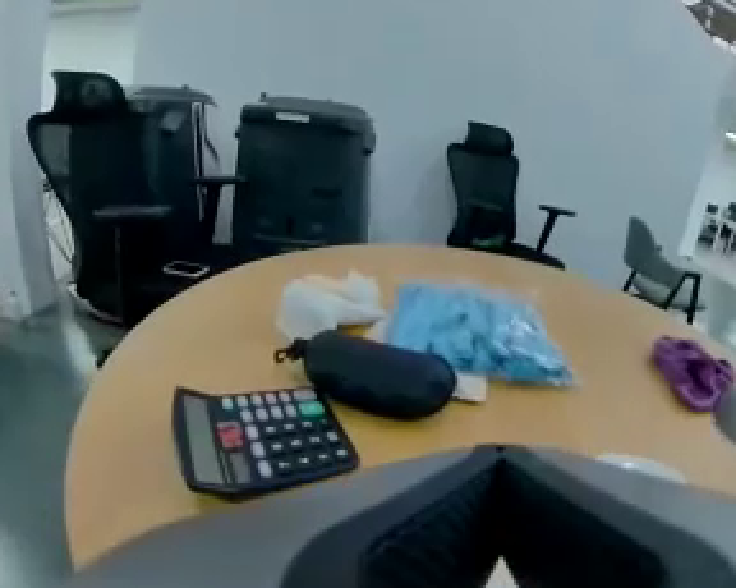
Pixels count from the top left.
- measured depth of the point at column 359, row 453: 36 centimetres
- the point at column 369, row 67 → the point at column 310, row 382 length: 199 centimetres
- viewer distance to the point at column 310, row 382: 45 centimetres
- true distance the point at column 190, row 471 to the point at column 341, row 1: 226 centimetres
